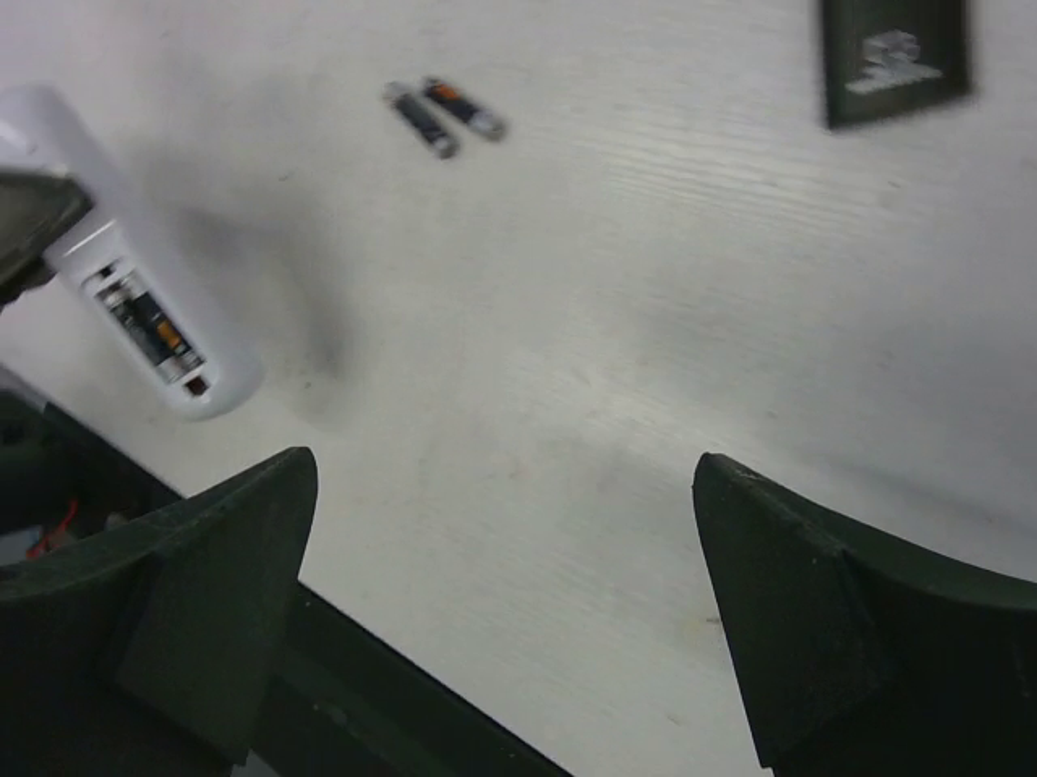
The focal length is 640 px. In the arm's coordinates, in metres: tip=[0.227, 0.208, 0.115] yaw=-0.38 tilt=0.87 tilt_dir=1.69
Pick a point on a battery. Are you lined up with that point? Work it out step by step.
Battery: pixel (483, 122)
Going straight down, the gripper lands at: (652, 402)
Error right in the image: about -0.070 m
Error up in the image: about 0.111 m
Image right, in the arm's axes = (cos(yaw), sin(yaw)) = (cos(-0.38), sin(-0.38)) = (0.929, -0.371)
Image up, in the arm's axes = (-sin(yaw), cos(yaw)) = (0.371, 0.929)
Move = error right * image right + error up * image up = -0.070 * (0.929, -0.371) + 0.111 * (0.371, 0.929) = (-0.024, 0.129) m
Goal = tip + move = (0.227, 0.208) + (-0.024, 0.129) = (0.203, 0.337) m
Distance to move = sqrt((-0.024)^2 + 0.129^2) = 0.131 m
Lined up (within 0.02 m)? 0.131 >= 0.02, so no
